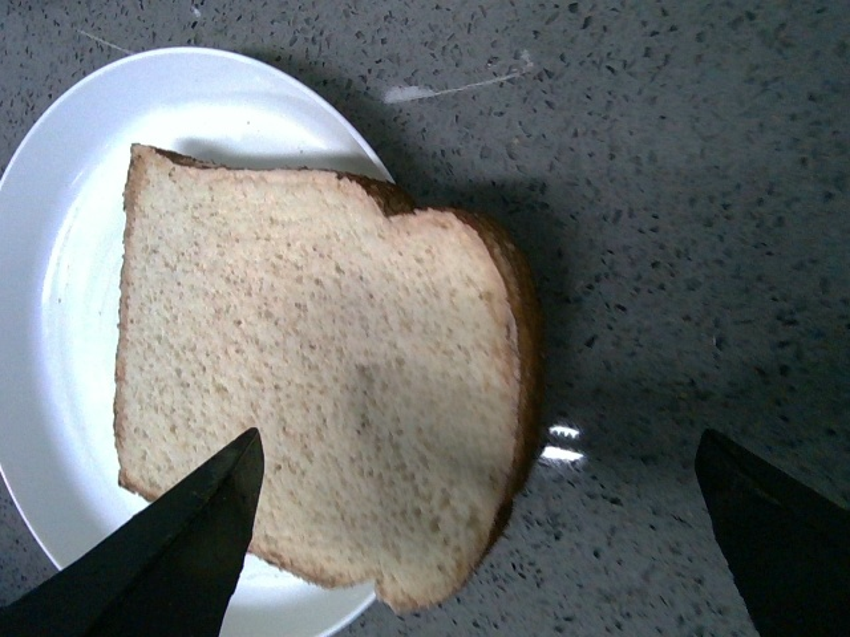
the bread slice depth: 11.8 centimeters
